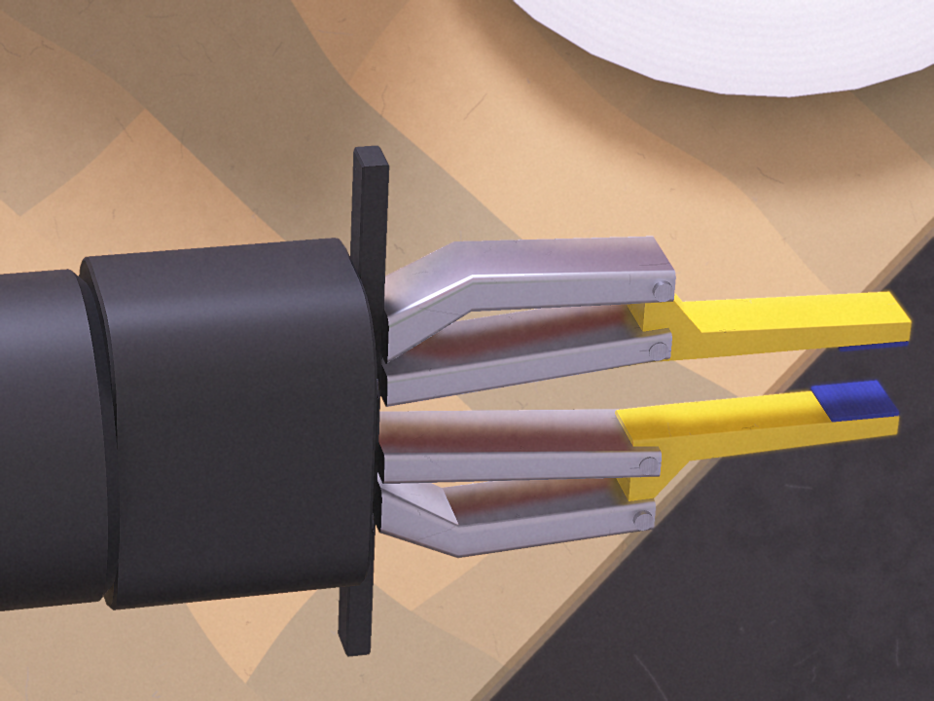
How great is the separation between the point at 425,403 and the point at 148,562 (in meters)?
0.264

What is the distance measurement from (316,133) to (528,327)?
26.1cm

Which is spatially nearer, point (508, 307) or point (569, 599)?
point (508, 307)

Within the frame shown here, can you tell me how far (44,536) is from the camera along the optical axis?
68.8cm

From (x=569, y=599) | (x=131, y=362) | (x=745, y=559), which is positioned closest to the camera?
(x=131, y=362)

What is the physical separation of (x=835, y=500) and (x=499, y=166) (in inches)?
25.55

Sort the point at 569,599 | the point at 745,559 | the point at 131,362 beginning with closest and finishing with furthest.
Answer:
the point at 131,362, the point at 569,599, the point at 745,559

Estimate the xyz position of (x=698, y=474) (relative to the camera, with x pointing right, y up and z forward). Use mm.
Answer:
(68, -36, 969)

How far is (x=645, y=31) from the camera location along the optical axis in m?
0.978

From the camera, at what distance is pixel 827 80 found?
0.973 meters

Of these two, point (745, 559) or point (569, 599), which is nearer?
point (569, 599)

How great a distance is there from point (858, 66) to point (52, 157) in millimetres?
241

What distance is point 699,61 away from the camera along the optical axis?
0.975m

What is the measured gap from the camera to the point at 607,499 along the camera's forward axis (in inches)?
29.80

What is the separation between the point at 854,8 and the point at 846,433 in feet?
0.832

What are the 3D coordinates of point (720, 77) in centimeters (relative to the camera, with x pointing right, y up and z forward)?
(7.5, 8.1, 97.4)

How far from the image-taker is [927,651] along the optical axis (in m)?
1.580

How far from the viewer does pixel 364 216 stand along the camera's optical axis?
705mm

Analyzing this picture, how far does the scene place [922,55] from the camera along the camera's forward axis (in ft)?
3.200

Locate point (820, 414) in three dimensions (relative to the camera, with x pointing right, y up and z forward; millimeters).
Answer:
(82, -15, 763)

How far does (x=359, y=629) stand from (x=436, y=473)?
47 millimetres

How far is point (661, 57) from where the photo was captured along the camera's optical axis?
0.975 metres
